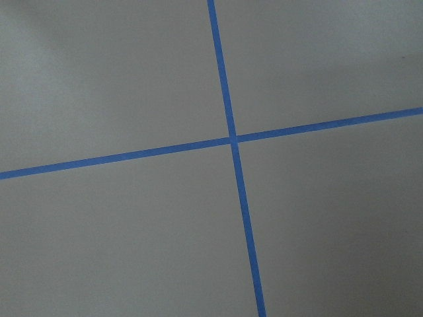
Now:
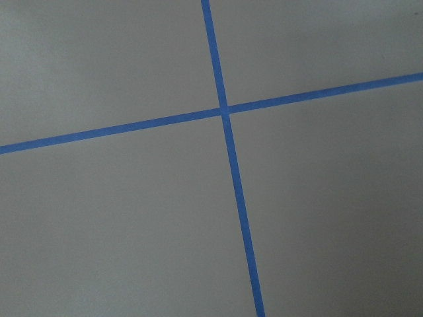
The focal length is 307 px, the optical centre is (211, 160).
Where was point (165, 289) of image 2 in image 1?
[176, 302]
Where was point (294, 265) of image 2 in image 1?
[295, 282]
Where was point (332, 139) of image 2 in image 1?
[330, 167]
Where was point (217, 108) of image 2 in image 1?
[226, 137]
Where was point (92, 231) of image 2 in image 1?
[111, 246]
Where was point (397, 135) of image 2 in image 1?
[388, 164]
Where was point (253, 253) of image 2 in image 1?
[258, 270]
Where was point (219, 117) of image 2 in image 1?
[229, 145]
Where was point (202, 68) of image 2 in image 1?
[214, 102]
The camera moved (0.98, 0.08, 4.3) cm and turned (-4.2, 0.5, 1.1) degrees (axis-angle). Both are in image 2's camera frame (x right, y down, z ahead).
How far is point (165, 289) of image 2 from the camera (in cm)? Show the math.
Same point in image 1: (176, 302)
Lens distortion: small
Corrected for the turn = (176, 302) rotated by (4.2, -0.5, -1.1) degrees = (177, 276)
Disparity in y = 276 - 289 = -13 px
Pixels from centre = 276 - 160 = 116 px
Depth = (focal length * move down - pixels from centre * move ahead) / disparity = (307 * 0.08 - 116 * 4.3) / (-13) = (24.56 - 498.8) / (-13) = -474.24 / (-13) = 36.5 cm
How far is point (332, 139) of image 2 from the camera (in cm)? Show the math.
Same point in image 1: (330, 167)
Lens distortion: small
Corrected for the turn = (330, 167) rotated by (4.2, -0.5, -1.1) degrees = (327, 142)
Disparity in x = 327 - 332 = -5 px, too small to triangulate
Estimated depth: about 37.5 cm
